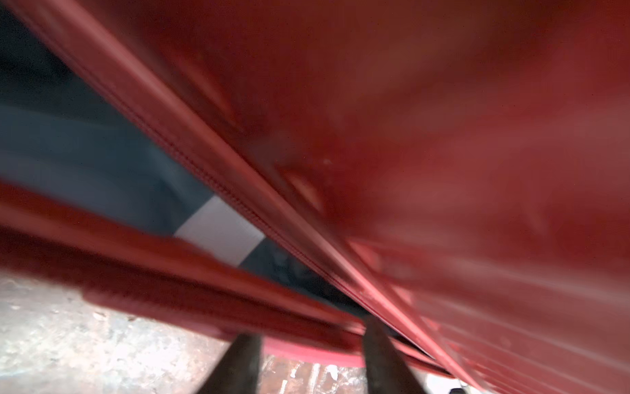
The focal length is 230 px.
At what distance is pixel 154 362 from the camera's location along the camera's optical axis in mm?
154

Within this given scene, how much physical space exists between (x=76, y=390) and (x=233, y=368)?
140 mm

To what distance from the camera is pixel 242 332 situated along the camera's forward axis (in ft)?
0.280

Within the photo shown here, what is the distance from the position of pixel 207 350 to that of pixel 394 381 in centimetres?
17.0

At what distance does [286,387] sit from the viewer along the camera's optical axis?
0.782 feet

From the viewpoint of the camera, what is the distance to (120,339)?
0.459 feet

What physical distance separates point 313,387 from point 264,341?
23.4cm

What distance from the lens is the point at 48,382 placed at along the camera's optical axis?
0.120 metres

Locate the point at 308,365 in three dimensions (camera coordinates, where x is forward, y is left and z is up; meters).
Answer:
(0.259, 0.008, -0.179)

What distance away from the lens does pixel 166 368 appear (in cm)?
15.9

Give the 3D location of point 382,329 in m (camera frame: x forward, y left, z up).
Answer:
(0.083, -0.024, -0.045)

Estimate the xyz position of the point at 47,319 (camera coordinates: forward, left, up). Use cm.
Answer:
(11.8, 14.2, -6.1)

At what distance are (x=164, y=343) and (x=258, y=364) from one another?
113mm

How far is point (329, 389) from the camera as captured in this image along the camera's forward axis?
0.954ft

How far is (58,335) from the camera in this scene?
121mm

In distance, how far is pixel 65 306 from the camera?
0.400ft

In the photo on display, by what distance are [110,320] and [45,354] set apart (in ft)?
0.090
